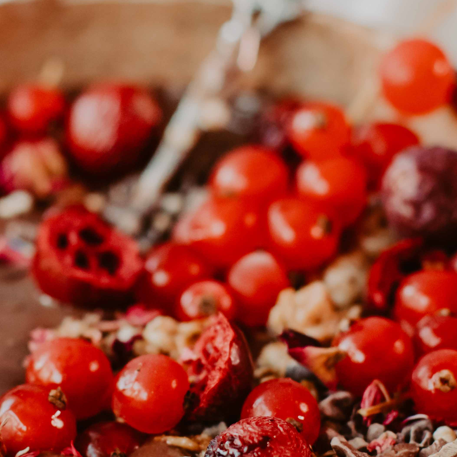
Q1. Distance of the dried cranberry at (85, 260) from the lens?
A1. about 19.9 cm

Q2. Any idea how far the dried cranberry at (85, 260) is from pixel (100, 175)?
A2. about 3.1 cm

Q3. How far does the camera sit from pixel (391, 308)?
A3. about 19.7 cm

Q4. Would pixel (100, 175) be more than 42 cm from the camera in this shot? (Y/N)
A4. N

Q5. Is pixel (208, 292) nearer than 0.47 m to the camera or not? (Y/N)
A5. Y

